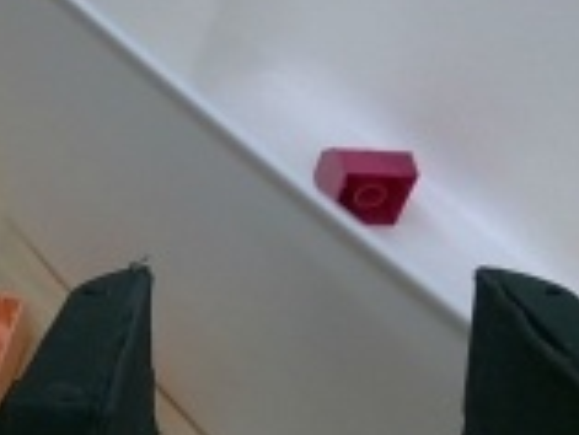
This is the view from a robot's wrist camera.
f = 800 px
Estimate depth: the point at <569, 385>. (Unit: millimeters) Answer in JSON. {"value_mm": 75}
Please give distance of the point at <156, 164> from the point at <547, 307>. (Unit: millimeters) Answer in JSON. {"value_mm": 119}
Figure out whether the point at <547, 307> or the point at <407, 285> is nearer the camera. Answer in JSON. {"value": "point at <547, 307>"}
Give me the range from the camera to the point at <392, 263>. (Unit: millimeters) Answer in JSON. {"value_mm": 144}
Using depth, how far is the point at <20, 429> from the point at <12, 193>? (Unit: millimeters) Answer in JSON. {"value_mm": 228}
